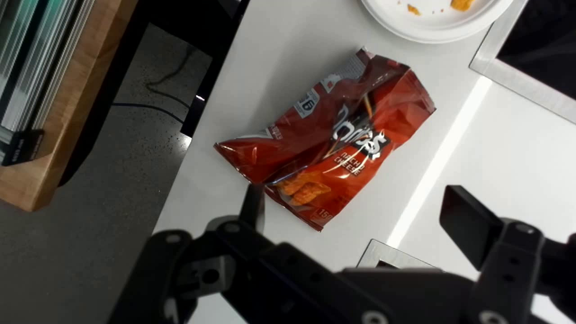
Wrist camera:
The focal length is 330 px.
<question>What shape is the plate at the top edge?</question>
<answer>Round, partly cut off</answer>
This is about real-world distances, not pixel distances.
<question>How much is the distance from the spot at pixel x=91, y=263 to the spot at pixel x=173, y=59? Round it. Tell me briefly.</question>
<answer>About 85 centimeters apart.</answer>
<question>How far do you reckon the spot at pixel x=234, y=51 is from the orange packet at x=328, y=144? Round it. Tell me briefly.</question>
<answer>Roughly 14 centimeters in a straight line.</answer>
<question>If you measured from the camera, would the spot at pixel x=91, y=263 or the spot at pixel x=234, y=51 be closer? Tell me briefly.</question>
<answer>I'd say the spot at pixel x=234, y=51.</answer>
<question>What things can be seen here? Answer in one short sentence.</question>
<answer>There is a red snack bag, part of a white plate with orange crumbs, a wooden edge at the left, a cable on the floor and black gripper parts.</answer>
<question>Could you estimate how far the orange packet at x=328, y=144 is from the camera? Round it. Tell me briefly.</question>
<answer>I'd say 24 centimeters.</answer>
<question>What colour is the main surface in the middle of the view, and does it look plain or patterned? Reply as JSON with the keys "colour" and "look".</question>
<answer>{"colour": "white", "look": "plain"}</answer>
